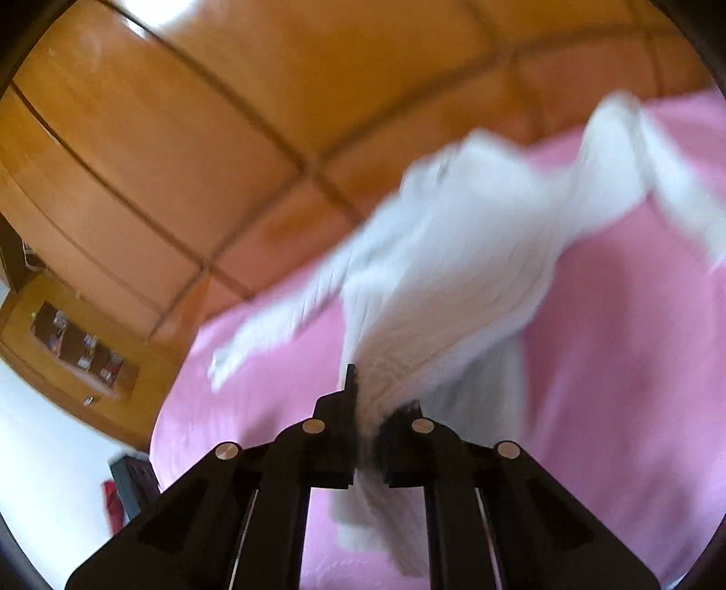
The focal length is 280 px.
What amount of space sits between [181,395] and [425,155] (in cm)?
84.5

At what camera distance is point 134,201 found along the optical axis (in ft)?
1.50

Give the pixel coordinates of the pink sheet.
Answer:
[613,363]

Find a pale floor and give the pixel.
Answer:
[46,454]

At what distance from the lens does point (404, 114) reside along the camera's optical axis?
1.099ft

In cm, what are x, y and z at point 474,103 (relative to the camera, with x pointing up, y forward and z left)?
(28.4, 30.4, -16.2)

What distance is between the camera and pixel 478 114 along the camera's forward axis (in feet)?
1.04

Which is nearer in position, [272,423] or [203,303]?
[272,423]

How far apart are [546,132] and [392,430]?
0.48 metres

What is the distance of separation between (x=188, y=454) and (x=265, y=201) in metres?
0.56

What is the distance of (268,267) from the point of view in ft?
2.01

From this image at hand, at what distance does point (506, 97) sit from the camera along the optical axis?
0.28 metres

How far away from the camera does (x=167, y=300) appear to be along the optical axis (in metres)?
0.75

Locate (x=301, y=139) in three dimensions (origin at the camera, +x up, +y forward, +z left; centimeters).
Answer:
(25.4, 37.7, 9.3)

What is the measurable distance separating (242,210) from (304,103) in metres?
0.25

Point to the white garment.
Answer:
[454,272]

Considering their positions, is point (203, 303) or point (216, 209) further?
point (203, 303)

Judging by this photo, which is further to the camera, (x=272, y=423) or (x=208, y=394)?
(x=208, y=394)

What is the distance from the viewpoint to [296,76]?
0.30 meters

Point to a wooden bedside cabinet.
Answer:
(68,336)

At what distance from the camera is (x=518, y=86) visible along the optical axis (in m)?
0.26
